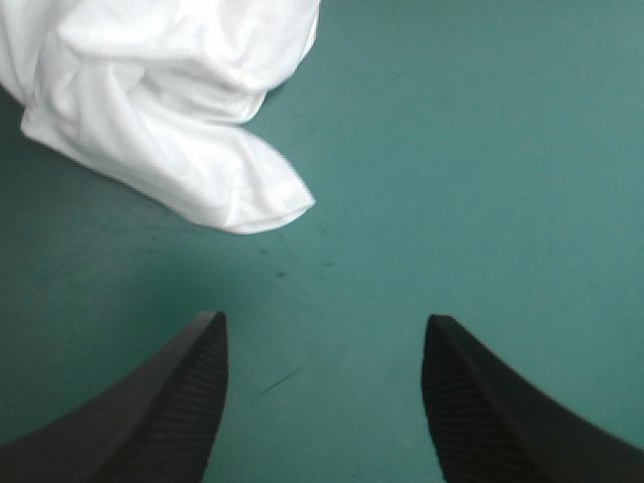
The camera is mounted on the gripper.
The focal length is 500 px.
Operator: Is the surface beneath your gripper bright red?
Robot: No, it's dark green.
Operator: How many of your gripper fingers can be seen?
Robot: Two
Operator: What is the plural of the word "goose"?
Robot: Geese
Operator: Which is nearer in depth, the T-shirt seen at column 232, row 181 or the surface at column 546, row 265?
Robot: T-shirt seen at column 232, row 181
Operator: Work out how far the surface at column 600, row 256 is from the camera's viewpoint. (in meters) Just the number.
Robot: 0.400
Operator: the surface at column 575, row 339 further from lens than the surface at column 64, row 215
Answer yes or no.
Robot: Yes.
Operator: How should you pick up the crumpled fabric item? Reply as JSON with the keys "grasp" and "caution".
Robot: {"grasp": "pinch a raised fold or a loose edge between the fingers", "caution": "lift slowly so the cloth doesn't slip out or snag"}
